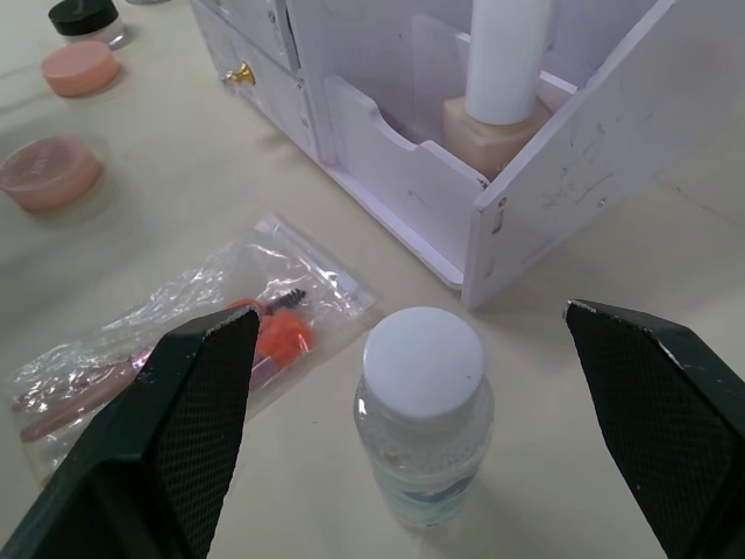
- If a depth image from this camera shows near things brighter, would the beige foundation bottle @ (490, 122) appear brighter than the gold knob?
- Yes.
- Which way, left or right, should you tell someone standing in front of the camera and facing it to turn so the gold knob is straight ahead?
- Right.
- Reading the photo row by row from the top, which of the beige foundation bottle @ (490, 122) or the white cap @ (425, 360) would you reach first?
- The beige foundation bottle.
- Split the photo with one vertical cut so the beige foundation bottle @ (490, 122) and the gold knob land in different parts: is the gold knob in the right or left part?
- Left.
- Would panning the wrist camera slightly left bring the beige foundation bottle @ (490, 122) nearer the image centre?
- No.
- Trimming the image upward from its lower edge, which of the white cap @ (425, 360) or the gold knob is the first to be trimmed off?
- The white cap.
